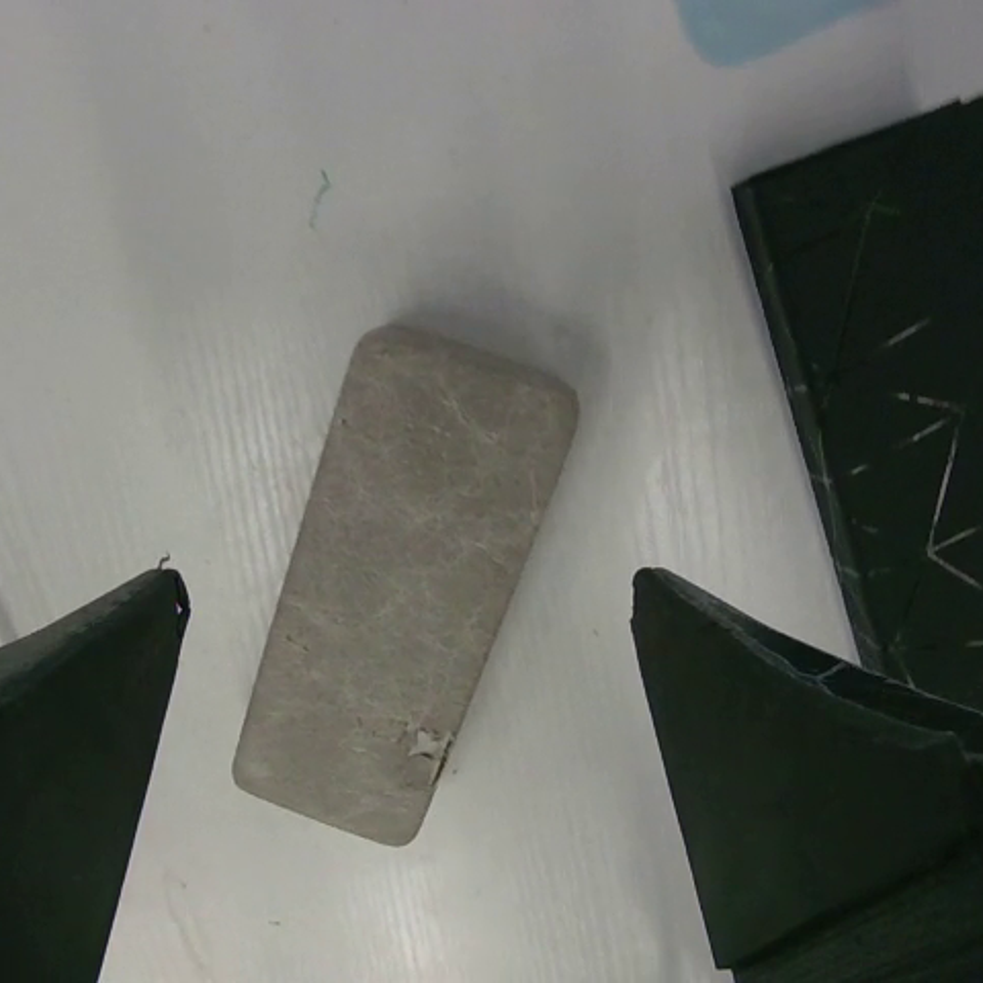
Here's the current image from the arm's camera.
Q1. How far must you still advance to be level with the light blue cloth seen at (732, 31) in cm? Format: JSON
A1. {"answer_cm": 15.2}

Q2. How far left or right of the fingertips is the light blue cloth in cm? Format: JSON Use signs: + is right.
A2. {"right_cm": 8.8}

